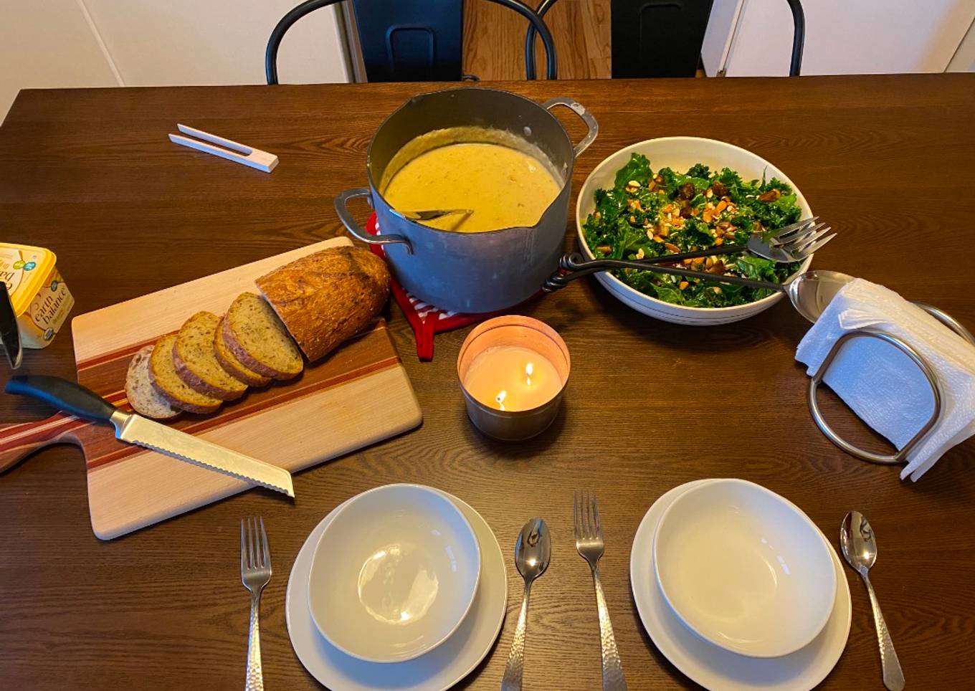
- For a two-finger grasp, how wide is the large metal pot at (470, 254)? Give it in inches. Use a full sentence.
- The large metal pot at (470, 254) is approximately 9.0 in in width.
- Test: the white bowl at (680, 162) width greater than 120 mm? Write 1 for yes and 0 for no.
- 1
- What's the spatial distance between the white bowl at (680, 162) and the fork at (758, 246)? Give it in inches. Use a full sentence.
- A string stretched from the white bowl at (680, 162) to the fork at (758, 246) would measure 6.9 in.
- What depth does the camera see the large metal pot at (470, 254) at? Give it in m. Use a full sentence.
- The range from the camera to the large metal pot at (470, 254) is 0.821 m.
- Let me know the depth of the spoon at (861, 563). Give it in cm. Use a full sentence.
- The estimated depth of the spoon at (861, 563) from the camera is 77.2 cm.
